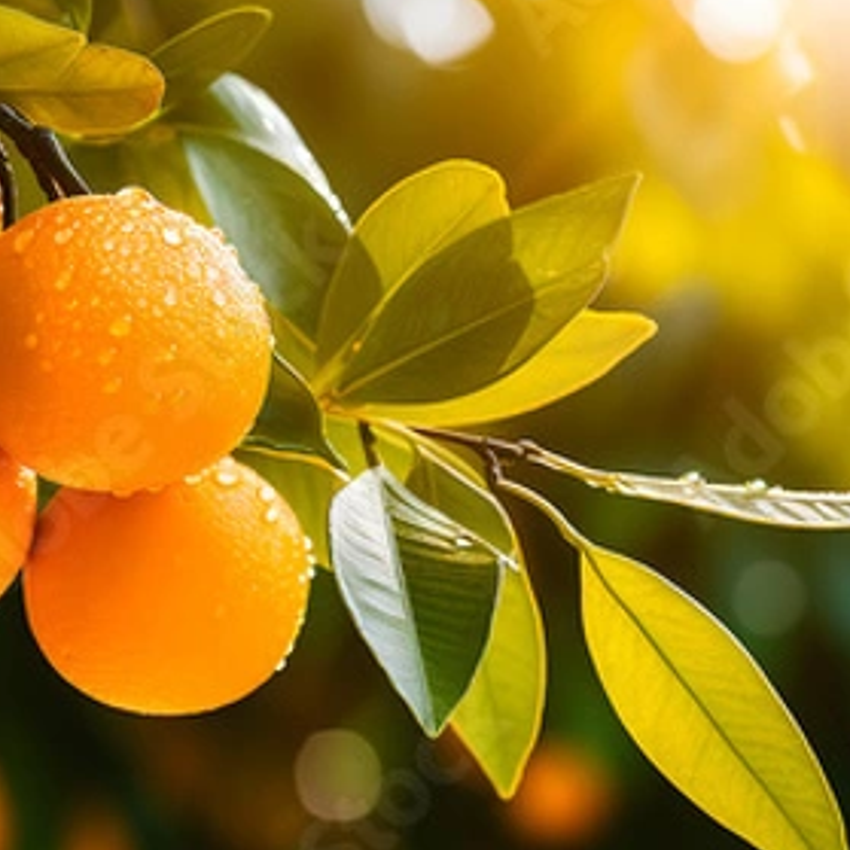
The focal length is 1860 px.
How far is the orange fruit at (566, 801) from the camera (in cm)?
160.2
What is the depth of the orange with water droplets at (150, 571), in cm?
59.9
